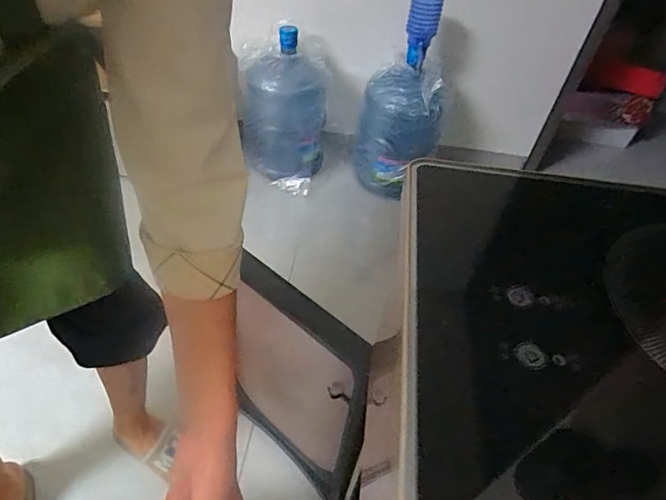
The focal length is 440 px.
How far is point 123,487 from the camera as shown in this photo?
89.7 centimetres

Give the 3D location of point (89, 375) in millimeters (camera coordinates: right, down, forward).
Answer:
(-567, 292, 996)

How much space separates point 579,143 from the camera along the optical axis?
132.0 cm

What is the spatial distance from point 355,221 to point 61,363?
1.096 meters

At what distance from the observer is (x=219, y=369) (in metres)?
0.394

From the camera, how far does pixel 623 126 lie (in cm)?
115.3

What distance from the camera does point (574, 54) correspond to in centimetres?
129.6

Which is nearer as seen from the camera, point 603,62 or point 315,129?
point 603,62

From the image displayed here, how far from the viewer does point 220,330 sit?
0.396 meters

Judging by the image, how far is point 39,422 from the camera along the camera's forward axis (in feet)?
2.938

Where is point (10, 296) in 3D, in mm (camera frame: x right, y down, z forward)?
(-397, 56, 524)

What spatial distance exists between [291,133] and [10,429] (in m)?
1.055

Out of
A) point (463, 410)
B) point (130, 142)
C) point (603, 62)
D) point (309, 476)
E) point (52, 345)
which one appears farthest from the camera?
point (603, 62)

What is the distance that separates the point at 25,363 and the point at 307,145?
3.200ft

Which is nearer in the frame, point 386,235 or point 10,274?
point 10,274

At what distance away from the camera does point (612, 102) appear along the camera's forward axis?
1200 millimetres

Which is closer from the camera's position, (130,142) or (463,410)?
(130,142)

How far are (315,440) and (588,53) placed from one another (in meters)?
1.293

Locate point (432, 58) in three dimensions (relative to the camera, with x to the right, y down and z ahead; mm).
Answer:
(275, -531, 1253)

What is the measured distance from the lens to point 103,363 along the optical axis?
28.37 inches

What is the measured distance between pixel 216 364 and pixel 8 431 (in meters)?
0.762

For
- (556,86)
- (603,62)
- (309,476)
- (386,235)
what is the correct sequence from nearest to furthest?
(309,476)
(603,62)
(556,86)
(386,235)

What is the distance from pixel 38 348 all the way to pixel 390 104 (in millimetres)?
1127
